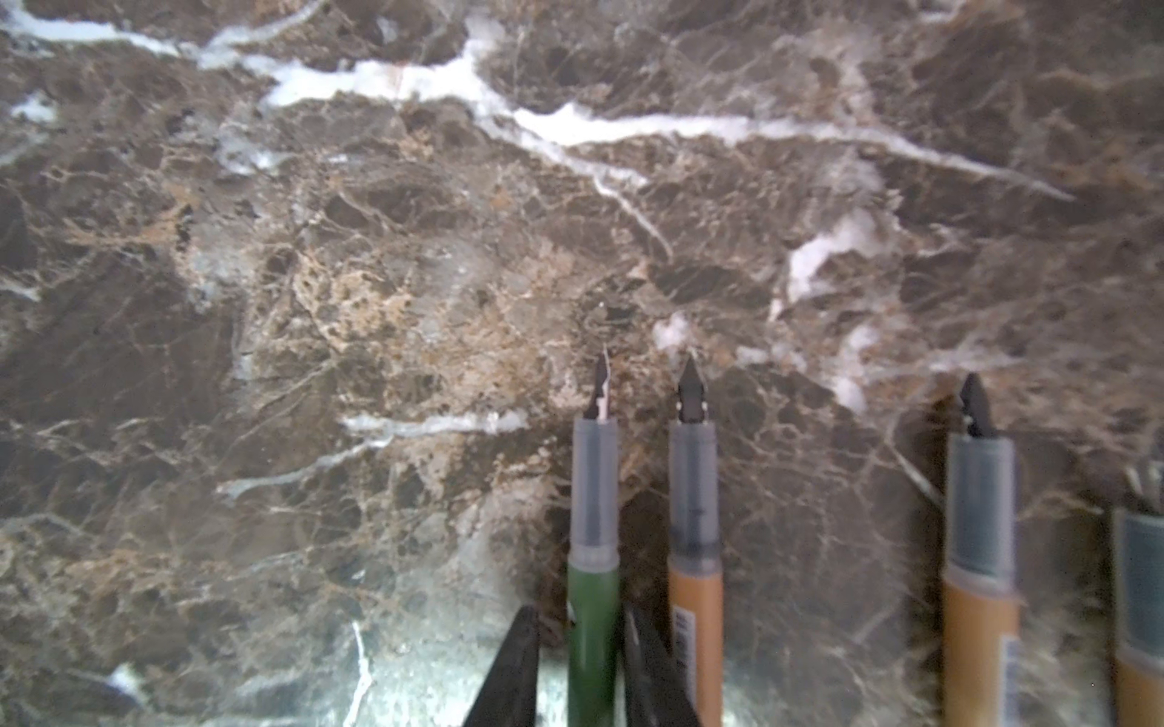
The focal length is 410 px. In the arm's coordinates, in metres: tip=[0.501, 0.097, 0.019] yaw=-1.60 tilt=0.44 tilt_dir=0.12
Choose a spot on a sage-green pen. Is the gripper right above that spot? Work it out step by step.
Sage-green pen: pixel (592, 579)
Where the gripper would land: (574, 597)
Offset right in the picture: about 0.004 m
Offset up in the picture: about 0.007 m
Picture right, in the arm's axes = (cos(yaw), sin(yaw)) = (cos(-1.60), sin(-1.60)) = (-0.029, -1.000)
Picture up, in the arm's axes = (-sin(yaw), cos(yaw)) = (1.000, -0.029)
Move = offset right * picture right + offset up * picture up = 0.004 * (-0.029, -1.000) + 0.007 * (1.000, -0.029) = (0.007, -0.004) m
Target = tip + move = (0.501, 0.097) + (0.007, -0.004) = (0.508, 0.093) m
Length of the move = sqrt(0.007^2 + (-0.004)^2) = 0.008 m
Lined up (within 0.02 m)? 0.008 < 0.02, so yes
